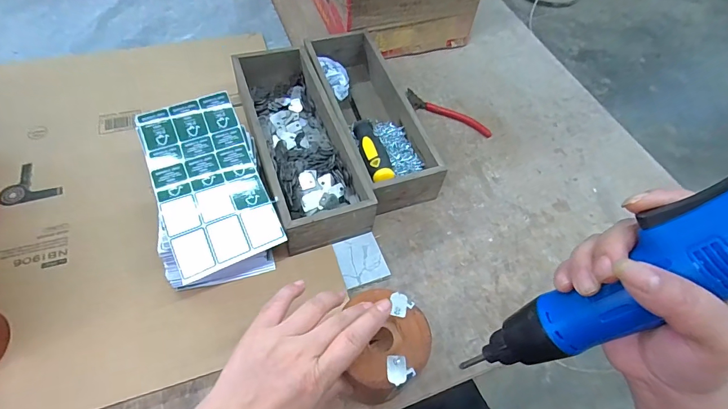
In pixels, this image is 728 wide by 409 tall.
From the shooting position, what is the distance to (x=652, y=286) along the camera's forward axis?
7.10 inches

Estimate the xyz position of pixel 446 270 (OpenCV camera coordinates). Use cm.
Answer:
(9.7, 7.7, 45.7)

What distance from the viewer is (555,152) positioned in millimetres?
569

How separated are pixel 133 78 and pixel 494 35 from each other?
61.2 cm

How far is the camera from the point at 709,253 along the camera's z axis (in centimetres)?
17.6

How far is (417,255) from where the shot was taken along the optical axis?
18.33 inches

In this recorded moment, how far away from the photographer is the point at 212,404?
251 mm

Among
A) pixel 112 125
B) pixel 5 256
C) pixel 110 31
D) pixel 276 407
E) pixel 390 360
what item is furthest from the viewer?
pixel 110 31

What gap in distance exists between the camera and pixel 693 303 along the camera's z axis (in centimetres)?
17.2

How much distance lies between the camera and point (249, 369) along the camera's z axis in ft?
0.85

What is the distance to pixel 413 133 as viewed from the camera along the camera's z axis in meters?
0.51

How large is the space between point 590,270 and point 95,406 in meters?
0.42

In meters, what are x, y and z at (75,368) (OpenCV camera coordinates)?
(-0.268, 0.153, 0.363)

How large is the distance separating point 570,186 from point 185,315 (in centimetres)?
50.4

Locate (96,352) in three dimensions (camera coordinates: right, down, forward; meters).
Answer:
(-0.252, 0.139, 0.368)

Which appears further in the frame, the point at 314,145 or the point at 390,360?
the point at 314,145

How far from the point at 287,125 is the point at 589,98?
481 mm

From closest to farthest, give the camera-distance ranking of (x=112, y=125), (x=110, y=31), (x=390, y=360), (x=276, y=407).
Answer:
(x=276, y=407) < (x=390, y=360) < (x=112, y=125) < (x=110, y=31)

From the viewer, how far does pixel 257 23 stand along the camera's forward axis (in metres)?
0.68

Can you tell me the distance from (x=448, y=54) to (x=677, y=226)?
22.54 inches

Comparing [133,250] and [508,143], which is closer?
[133,250]

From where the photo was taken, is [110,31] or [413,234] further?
[110,31]

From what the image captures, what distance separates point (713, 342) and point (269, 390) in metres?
0.24
